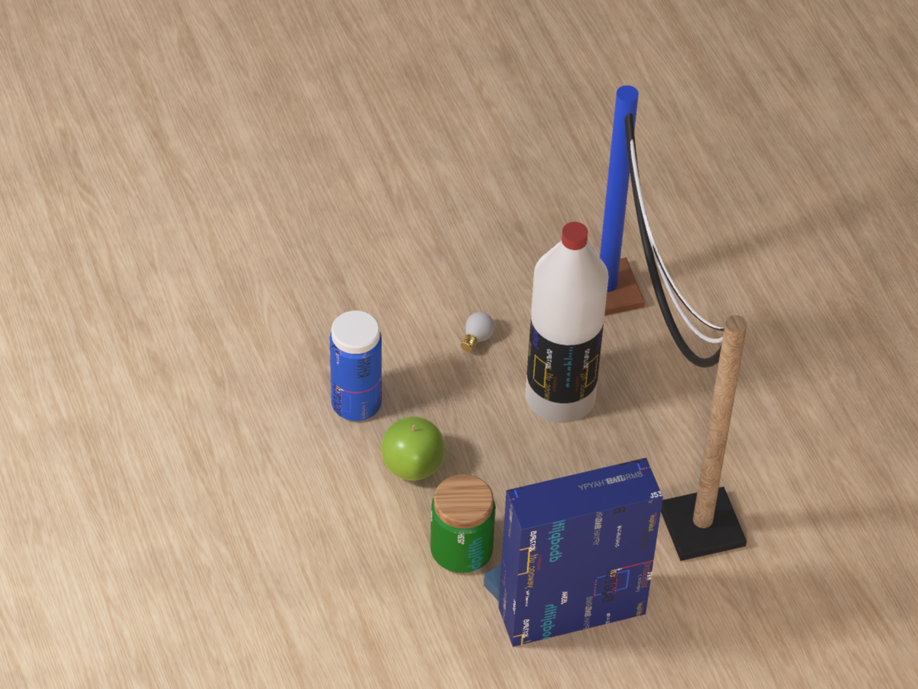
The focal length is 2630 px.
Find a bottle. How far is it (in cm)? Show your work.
Pixel: (566, 328)
Endpoints: (531, 319), (603, 325)
Size in pixels = √((603 - 531)² + (325 - 319)²) = 72 px
True size ≈ 8.6 cm
Depth = focal length × true size / size in pixels = 2630 × 8.6 / 72 = 314.1 cm
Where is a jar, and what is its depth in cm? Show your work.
Pixel: (356, 365)
Endpoints: (330, 365), (381, 365)
Size in pixels = 381 - 330 = 51 px
True size ≈ 6.1 cm
Depth = focal length × true size / size in pixels = 2630 × 6.1 / 51 = 314.6 cm
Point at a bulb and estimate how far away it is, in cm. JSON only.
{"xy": [477, 330], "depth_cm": 330.2}
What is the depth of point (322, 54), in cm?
363.8
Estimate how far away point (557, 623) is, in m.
3.037
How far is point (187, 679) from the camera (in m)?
3.011
